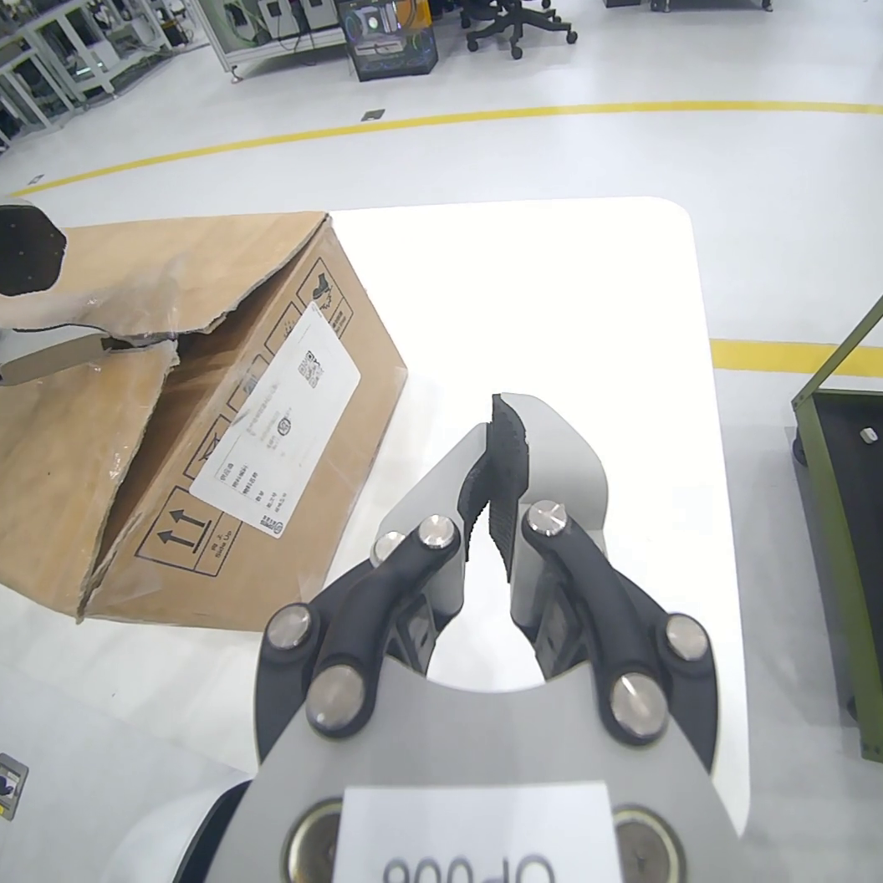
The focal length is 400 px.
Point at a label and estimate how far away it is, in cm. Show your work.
Location: (257, 473)
Endpoints: (233, 516), (330, 328)
Size in the image = sqrt((330 - 233)^2 + (516 - 328)^2) = 212 px
Physical size: about 12.9 cm
Distance = focal length * physical size / size in the image = 400 * 12.9 / 212 = 24.3 cm
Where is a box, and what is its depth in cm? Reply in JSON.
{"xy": [115, 501], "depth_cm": 16.4}
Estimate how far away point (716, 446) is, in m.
0.307
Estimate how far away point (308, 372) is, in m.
0.252
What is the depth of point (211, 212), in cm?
178.0
